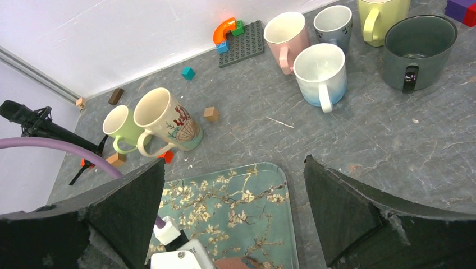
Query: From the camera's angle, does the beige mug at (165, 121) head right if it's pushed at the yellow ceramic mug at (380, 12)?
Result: yes
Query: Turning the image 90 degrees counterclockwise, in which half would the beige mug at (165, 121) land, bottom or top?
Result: bottom
